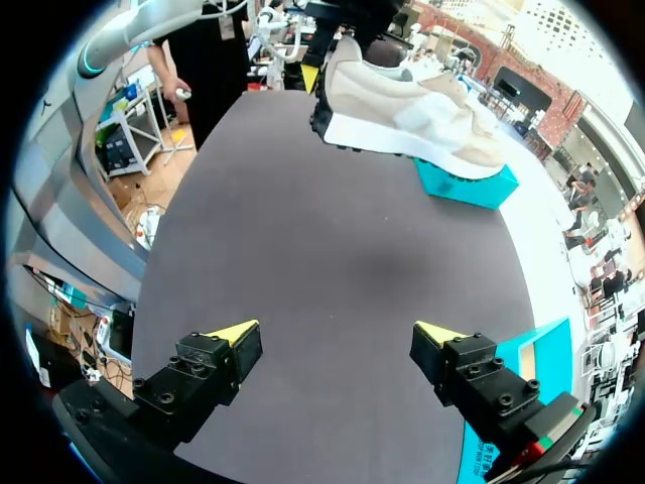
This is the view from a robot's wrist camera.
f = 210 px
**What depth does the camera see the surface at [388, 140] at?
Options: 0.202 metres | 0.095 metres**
0.202 metres

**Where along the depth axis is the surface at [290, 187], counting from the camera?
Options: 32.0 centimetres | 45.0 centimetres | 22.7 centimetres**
45.0 centimetres

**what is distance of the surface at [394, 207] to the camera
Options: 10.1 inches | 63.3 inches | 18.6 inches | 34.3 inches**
18.6 inches

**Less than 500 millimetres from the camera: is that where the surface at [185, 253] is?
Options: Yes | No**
Yes

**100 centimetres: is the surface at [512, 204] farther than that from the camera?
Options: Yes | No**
No

